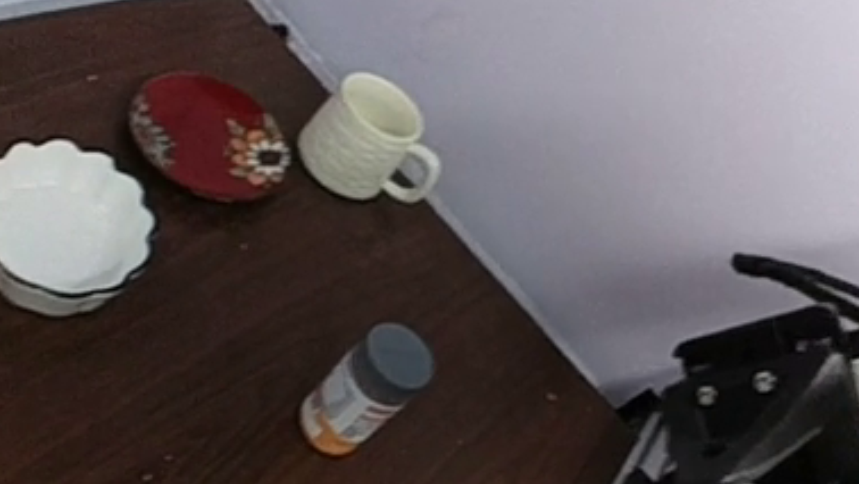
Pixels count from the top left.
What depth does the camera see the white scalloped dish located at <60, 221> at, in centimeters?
About 48.3 centimeters.
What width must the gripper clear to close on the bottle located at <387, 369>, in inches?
About 1.9 inches.
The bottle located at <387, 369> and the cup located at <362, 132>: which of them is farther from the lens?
The cup.
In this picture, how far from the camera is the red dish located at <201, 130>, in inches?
About 25.0 inches.
